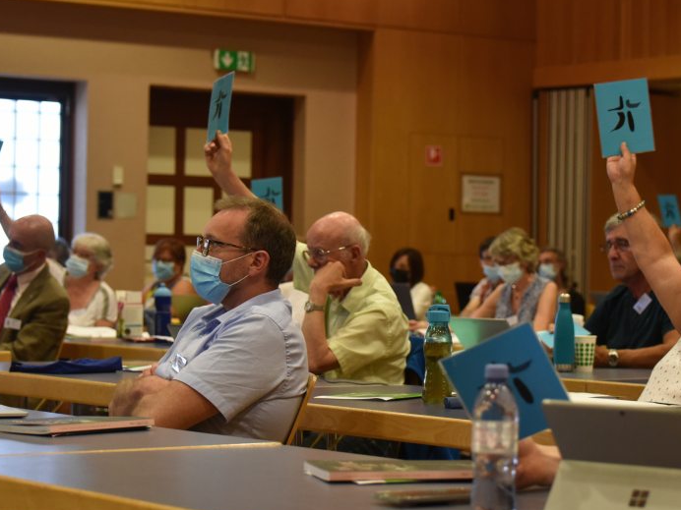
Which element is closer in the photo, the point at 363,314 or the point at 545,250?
the point at 363,314

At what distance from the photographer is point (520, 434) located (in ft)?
6.56

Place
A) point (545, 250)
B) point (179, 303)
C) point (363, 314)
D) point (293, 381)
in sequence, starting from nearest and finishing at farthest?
point (293, 381) < point (363, 314) < point (179, 303) < point (545, 250)

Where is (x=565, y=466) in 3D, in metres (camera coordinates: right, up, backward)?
(0.34, -0.32, -1.89)

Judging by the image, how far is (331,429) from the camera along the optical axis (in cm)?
349

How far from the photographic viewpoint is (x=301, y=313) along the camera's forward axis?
5.15 metres

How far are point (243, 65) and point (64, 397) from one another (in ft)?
22.4

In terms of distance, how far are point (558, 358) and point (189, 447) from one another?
231 cm

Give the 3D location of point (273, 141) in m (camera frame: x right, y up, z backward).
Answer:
(-0.59, 0.99, -11.23)

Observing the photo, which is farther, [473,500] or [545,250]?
[545,250]

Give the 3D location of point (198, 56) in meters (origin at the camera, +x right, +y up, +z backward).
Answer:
(-1.17, 1.64, -10.58)

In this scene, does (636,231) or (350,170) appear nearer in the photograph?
(636,231)

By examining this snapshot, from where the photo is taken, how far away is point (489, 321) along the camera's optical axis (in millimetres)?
4508

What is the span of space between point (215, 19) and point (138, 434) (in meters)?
8.20

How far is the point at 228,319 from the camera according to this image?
329 centimetres

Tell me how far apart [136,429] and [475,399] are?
1.16m

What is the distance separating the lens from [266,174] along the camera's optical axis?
36.7 feet

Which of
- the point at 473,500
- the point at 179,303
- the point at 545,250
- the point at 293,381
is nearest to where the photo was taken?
the point at 473,500

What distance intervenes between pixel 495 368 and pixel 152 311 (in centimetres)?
513

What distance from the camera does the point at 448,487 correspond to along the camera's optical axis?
205 cm

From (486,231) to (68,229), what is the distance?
364cm

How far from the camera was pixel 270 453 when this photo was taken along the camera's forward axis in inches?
100

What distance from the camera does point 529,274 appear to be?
7571 mm
